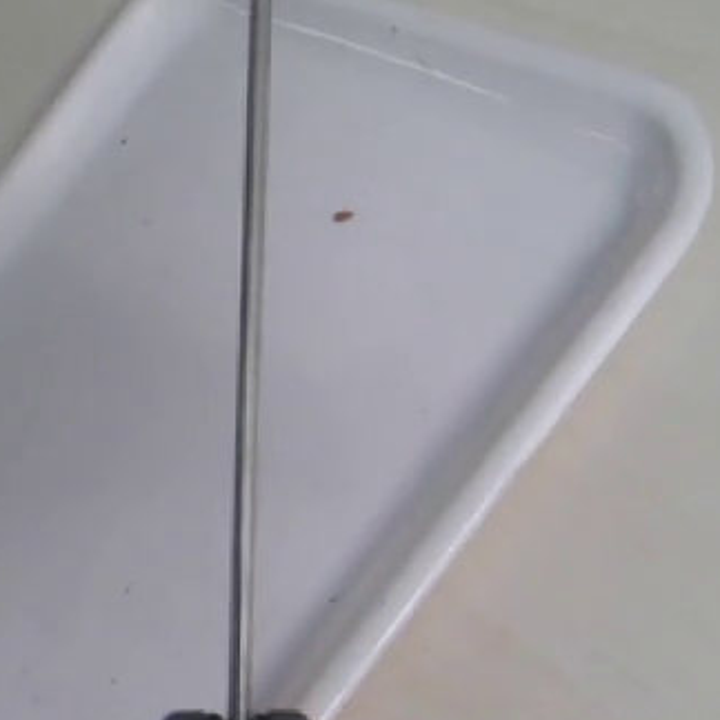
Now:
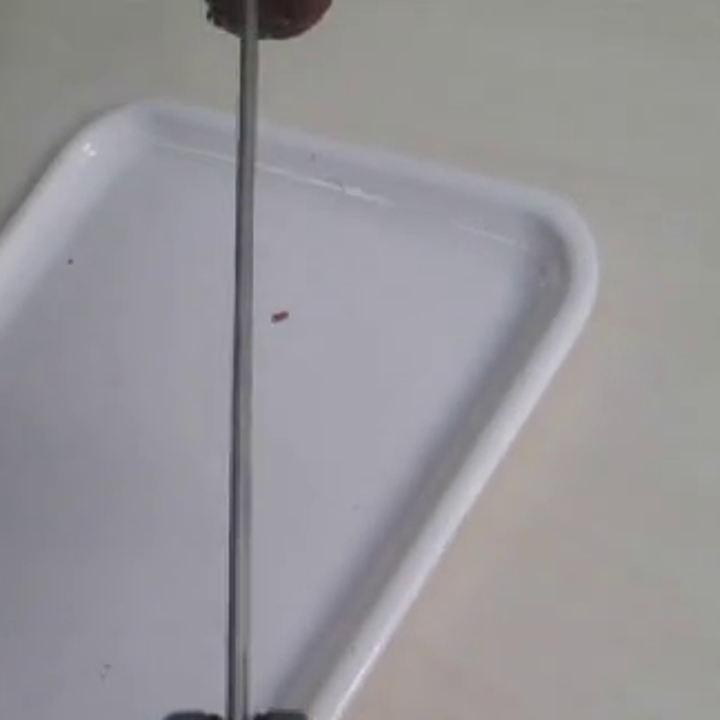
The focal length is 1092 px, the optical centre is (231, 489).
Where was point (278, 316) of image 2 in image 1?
[341, 216]
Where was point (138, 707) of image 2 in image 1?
[153, 640]
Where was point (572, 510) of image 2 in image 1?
[650, 466]
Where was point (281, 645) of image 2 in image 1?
[307, 589]
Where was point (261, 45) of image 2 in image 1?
out of view
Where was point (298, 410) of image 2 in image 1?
[351, 326]
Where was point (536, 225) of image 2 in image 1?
[646, 125]
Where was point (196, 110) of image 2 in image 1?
out of view
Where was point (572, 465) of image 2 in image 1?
[656, 413]
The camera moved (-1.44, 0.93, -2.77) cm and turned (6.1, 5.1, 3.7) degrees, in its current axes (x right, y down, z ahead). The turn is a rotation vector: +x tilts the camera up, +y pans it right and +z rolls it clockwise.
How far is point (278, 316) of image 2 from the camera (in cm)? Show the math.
In image 1: (341, 216)
Lens distortion: small
Without the rotation = (341, 216) rotated by (-6.1, -5.1, -3.7) degrees = (228, 334)
Disparity in x = 228 - 278 = -50 px
Pixels from centre = 228 - 231 = -3 px
Depth = (focal length * move right - pixels from centre * move ahead) / disparity = (1092 * (-1.44) - (-3) * (-2.77)) / (-50) = (-1572.48 - 8.31) / (-50) = -1580.79 / (-50) = 31.6 cm
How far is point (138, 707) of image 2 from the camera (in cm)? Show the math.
In image 1: (153, 640)
Lens distortion: small
Without the rotation = (153, 640) rotated by (-6.1, -5.1, -3.7) degrees = (66, 771)
Disparity in x = 66 - 138 = -72 px
Pixels from centre = 66 - 231 = -165 px
Depth = (focal length * move right - pixels from centre * move ahead) / disparity = (1092 * (-1.44) - (-165) * (-2.77)) / (-72) = (-1572.48 - 457.05) / (-72) = -2029.53 / (-72) = 28.2 cm
